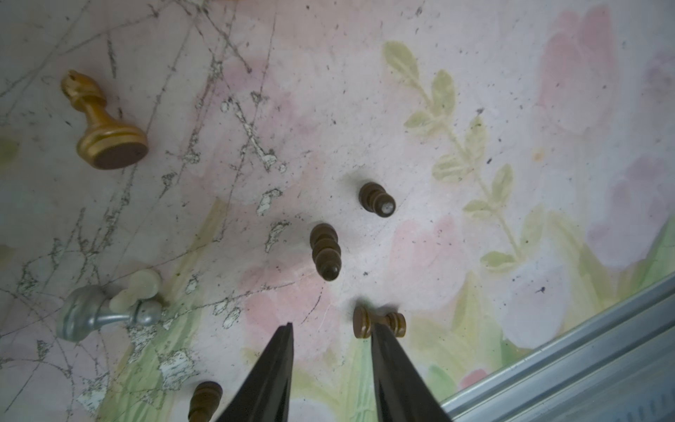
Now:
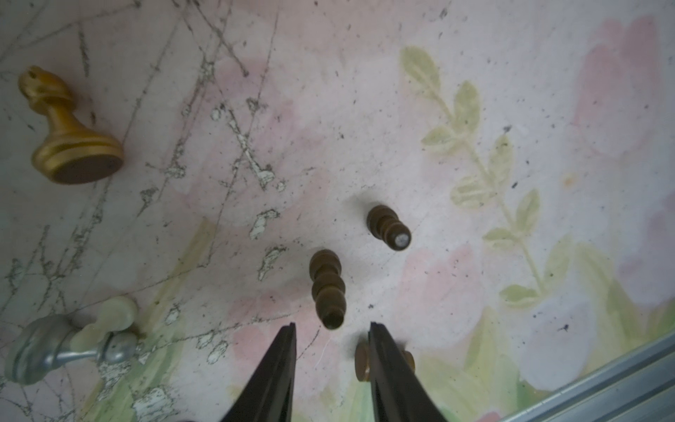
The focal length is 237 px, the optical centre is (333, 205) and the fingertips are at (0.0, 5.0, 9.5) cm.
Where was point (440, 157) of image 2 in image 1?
[421, 137]
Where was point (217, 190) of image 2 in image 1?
[228, 172]
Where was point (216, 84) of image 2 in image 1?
[224, 80]
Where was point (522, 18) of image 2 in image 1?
[488, 13]
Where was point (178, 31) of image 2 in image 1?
[190, 36]
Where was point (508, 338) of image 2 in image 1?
[490, 300]
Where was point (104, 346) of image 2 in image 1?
[135, 311]
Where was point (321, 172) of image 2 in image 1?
[317, 155]
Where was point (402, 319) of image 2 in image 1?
[394, 285]
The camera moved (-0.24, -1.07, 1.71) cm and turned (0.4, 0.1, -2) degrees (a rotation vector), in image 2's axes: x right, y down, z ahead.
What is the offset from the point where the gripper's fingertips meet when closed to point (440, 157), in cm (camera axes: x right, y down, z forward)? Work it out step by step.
Same point in image 1: (421, 137)
Lens distortion: small
With the camera's turn undone = (421, 137) rotated by (-0.4, -0.1, 2) degrees = (423, 142)
Shift in x = 423 - 440 = -17 px
Pixels from centre = 423 - 333 = 90 px
Depth = (focal length × move right - pixels from centre × move ahead) / shift = (237 × (-0.24) - 90 × 1.71) / (-17) = (-56.88 - 153.9) / (-17) = -210.78 / (-17) = 12.4 cm
Right of the camera = (x - centre x) × depth / focal length = (440 - 333) × 12.4 / 237 = 5.6 cm
Down from the camera = (y - centre y) × depth / focal length = (157 - 205) × 12.4 / 237 = -2.5 cm
Offset = (right, down, depth) - fingertips = (5.6, -2.5, 12.4) - (0.0, 5.0, 9.5) = (5.6, -7.5, 2.9) cm
Is that point where the fingertips would close? no
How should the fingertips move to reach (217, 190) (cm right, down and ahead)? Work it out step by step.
Same point in image 1: (228, 172)
Lens distortion: small, but non-square pixels can throw off triangulation
Depth by eye ≈ 11.2 cm
Right of the camera = (x - centre x) × depth / focal length = (217 - 333) × 11.2 / 237 = -5.5 cm
Down from the camera = (y - centre y) × depth / focal length = (190 - 205) × 11.2 / 237 = -0.7 cm
Offset = (right, down, depth) - fingertips = (-5.5, -0.7, 11.2) - (0.0, 5.0, 9.5) = (-5.5, -5.7, 1.7) cm
Is that point where the fingertips would close? no
